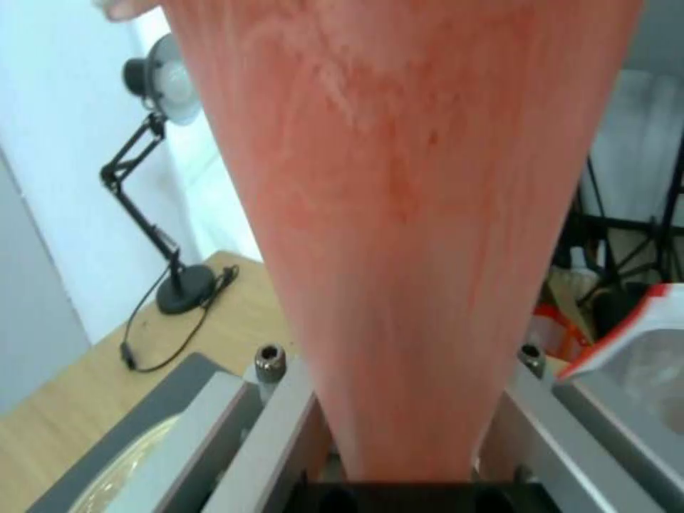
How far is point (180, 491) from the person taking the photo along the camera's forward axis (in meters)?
0.06

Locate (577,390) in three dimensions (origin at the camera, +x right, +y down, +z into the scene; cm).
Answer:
(5.3, 2.3, 7.7)

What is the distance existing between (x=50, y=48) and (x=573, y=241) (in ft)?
7.97

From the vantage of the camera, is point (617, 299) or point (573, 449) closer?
point (573, 449)

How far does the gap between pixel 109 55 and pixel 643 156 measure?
285.0 centimetres

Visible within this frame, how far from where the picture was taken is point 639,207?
2.30 meters

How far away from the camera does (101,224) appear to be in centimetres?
106.6

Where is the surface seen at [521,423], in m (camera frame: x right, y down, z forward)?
(0.038, 0.027, 0.072)

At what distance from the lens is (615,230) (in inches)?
92.68

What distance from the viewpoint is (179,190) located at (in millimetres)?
1104

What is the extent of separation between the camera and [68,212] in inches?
40.41

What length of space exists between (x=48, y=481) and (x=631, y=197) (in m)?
3.03

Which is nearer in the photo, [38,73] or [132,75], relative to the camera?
[132,75]

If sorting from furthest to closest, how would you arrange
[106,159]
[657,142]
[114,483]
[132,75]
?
[657,142] → [106,159] → [132,75] → [114,483]

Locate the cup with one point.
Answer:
(399, 236)

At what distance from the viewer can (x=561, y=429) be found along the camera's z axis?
0.222ft

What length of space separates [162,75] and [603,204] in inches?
109.69

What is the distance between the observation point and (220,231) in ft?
3.43
